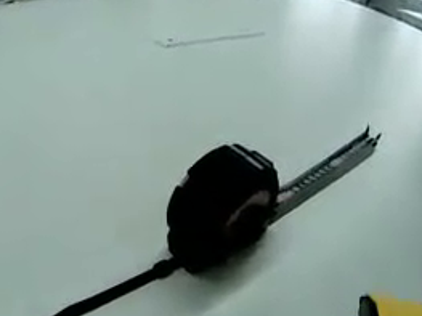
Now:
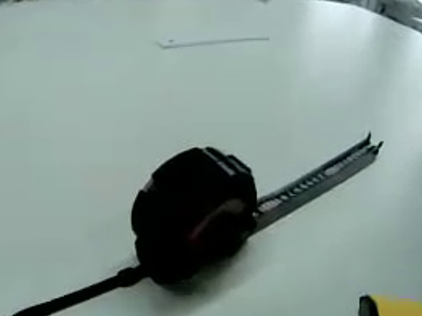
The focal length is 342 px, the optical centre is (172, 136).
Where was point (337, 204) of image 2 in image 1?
[343, 192]
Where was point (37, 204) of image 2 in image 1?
[64, 205]
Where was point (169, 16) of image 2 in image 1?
[164, 15]
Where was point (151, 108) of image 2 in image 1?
[160, 107]
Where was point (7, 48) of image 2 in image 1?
[8, 51]
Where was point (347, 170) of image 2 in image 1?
[350, 162]
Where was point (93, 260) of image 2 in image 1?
[124, 256]
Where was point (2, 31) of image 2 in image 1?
[0, 33]
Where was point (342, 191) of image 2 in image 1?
[346, 180]
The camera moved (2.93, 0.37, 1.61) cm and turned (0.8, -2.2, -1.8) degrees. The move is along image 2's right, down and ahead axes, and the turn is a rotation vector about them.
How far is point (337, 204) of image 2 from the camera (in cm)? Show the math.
In image 1: (343, 192)
Lens distortion: too large to triangulate
Estimated depth ~ 30.4 cm
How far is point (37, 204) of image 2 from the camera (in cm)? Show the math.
In image 1: (64, 205)
Lens distortion: too large to triangulate
Estimated depth ~ 27.5 cm
